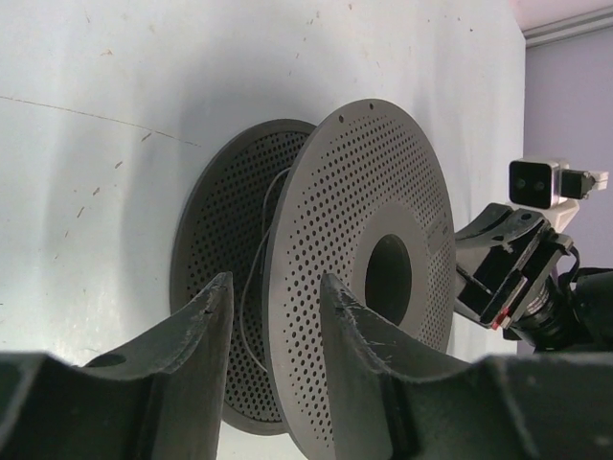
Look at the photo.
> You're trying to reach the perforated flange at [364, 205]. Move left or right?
Right
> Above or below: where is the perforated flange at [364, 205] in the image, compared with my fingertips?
Above
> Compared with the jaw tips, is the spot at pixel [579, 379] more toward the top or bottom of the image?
Bottom
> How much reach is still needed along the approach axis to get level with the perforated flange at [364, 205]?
About 0.060 m
